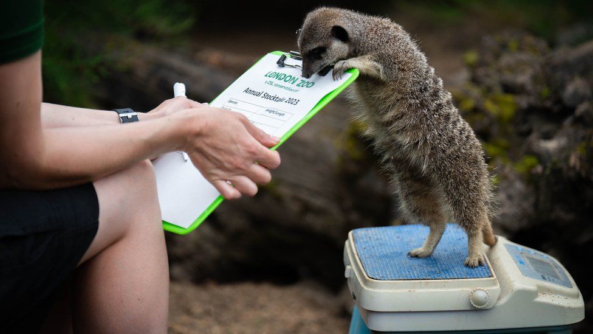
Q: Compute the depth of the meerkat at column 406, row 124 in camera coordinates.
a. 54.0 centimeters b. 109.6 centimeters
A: b.
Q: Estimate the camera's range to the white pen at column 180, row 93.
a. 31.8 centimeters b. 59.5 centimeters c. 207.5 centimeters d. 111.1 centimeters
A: d.
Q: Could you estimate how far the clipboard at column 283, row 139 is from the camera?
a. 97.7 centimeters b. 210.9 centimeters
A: a.
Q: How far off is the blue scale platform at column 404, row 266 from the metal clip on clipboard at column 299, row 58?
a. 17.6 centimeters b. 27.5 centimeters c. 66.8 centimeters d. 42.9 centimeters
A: b.
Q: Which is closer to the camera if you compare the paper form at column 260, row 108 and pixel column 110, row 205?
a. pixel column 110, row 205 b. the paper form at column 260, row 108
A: a.
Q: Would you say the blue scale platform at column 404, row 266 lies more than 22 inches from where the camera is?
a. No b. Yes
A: b.
